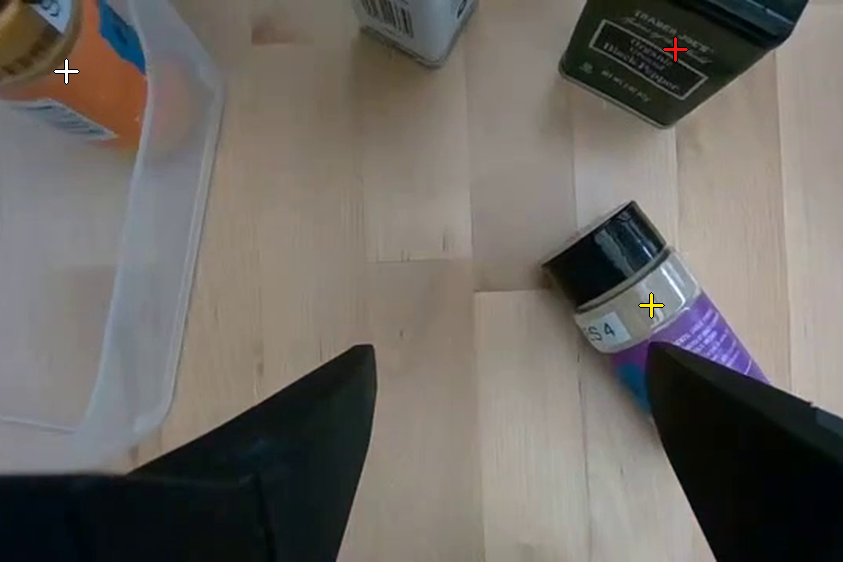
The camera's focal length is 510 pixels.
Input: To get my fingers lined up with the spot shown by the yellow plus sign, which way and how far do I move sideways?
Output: 5.8cm to the right
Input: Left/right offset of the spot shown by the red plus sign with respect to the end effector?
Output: 6.2cm to the right
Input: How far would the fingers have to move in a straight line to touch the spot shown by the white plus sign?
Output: 15.3cm
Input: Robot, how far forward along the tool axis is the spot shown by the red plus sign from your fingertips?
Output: 9.3cm
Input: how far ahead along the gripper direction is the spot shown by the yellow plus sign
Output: 7.1cm
